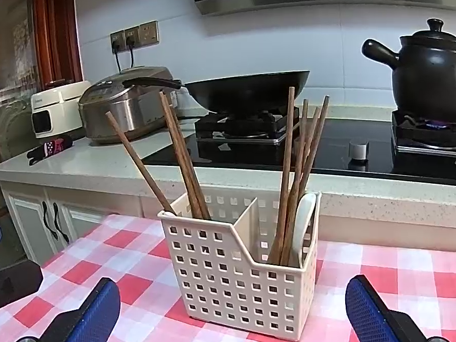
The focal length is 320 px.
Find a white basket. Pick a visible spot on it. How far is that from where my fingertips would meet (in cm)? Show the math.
Where the fingertips would meet: pixel (235, 285), depth ≈ 12.9 cm
White basket: pixel (229, 284), depth ≈ 31.4 cm
Ahead = object depth - fingertip depth = 31.4 - 12.9 = 18.5 cm
Right of the fingertips ≈ -0.5 cm
Down from the fingertips ≈ 5.1 cm
Distance = √(ahead² + right² + down²) = √(18.5² + (-0.5)² + 5.1²) = 19.2 cm
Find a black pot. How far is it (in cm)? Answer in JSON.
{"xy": [436, 79], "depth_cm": 49.3}
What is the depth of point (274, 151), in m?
0.633
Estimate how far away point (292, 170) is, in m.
0.506
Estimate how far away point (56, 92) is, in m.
1.010
